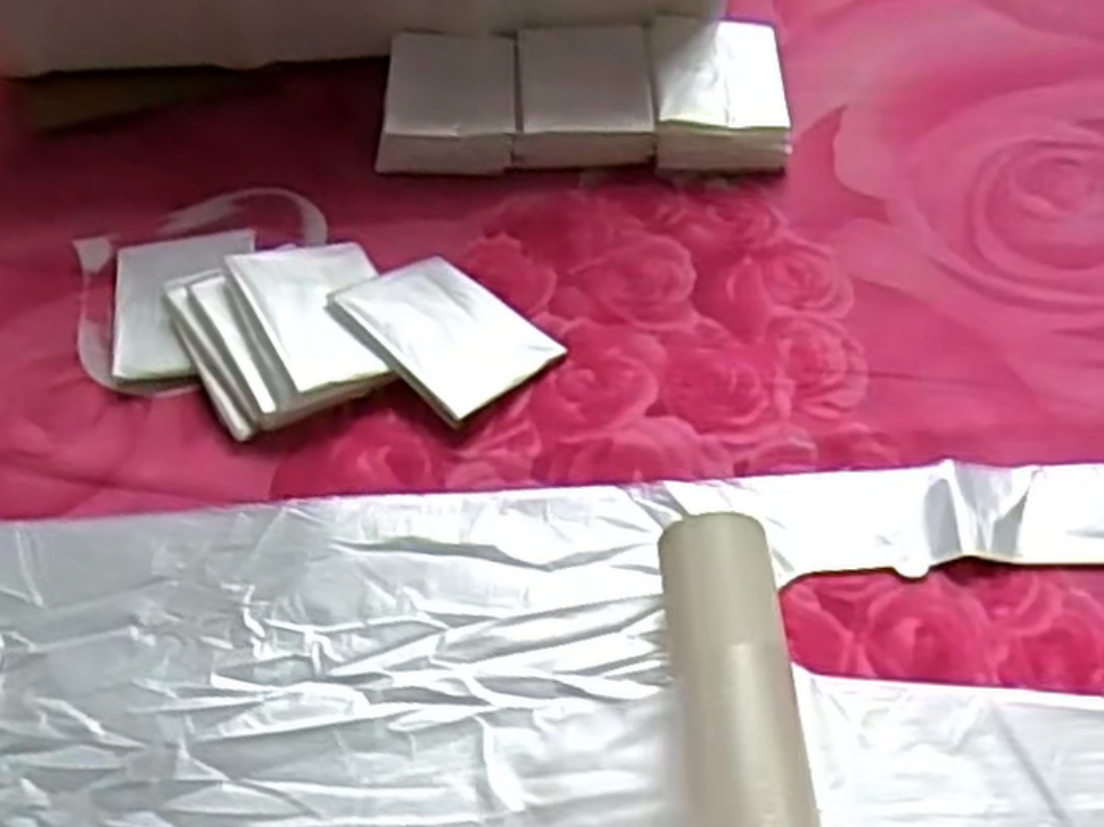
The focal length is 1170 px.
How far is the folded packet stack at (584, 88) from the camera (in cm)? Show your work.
Endpoints: (584, 26), (584, 167)
Actual size ~ 7.1 cm
Size in pixels = 167 - 26 = 141 px
Distance from the camera = focal length * actual size / size in pixels = 1170 * 7.1 / 141 = 58.9 cm
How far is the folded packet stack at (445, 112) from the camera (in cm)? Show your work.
Endpoints: (445, 34), (445, 174)
Actual size ~ 6.9 cm
Size in pixels = 174 - 34 = 140 px
Distance from the camera = focal length * actual size / size in pixels = 1170 * 6.9 / 140 = 57.7 cm
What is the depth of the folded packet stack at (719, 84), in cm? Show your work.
Endpoints: (719, 20), (719, 171)
Actual size ~ 7.5 cm
Size in pixels = 171 - 20 = 151 px
Distance from the camera = focal length * actual size / size in pixels = 1170 * 7.5 / 151 = 58.1 cm
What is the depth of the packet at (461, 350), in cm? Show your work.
Endpoints: (329, 297), (565, 354)
Actual size ~ 10.3 cm
Size in pixels = sqrt((565 - 329)**2 + (354 - 297)**2) = 243 px
Distance from the camera = focal length * actual size / size in pixels = 1170 * 10.3 / 243 = 49.6 cm
